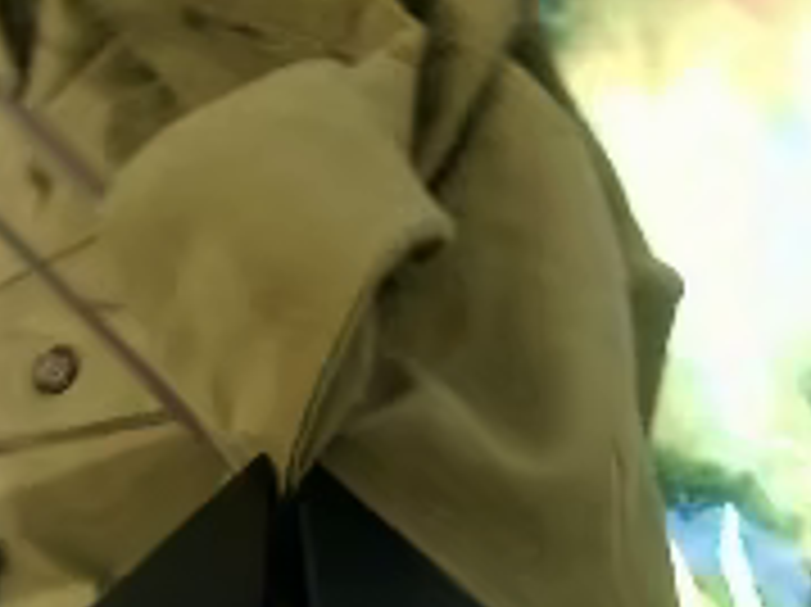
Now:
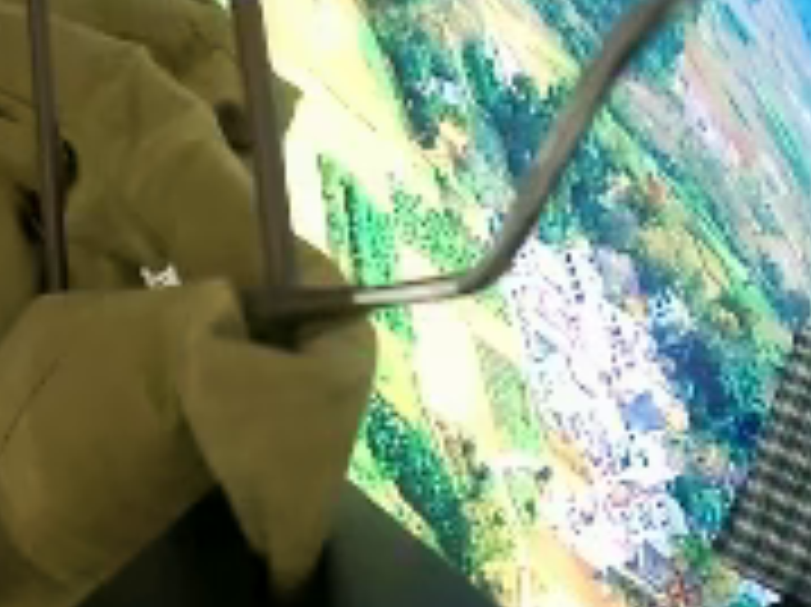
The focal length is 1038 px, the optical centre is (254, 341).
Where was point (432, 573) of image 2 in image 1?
on the gripper
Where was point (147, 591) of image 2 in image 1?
on the gripper
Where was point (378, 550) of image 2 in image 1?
on the gripper
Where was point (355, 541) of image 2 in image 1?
on the gripper
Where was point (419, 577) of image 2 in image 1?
on the gripper
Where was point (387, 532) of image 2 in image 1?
on the gripper
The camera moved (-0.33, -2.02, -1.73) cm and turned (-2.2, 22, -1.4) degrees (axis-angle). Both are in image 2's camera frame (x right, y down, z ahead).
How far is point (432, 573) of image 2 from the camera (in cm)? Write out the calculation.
Same point in image 1: it moves with the camera, so can't triangulate
Depth by eye: about 12.0 cm
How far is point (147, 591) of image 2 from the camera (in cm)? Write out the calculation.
Same point in image 1: it moves with the camera, so can't triangulate
Depth by eye: about 11.6 cm
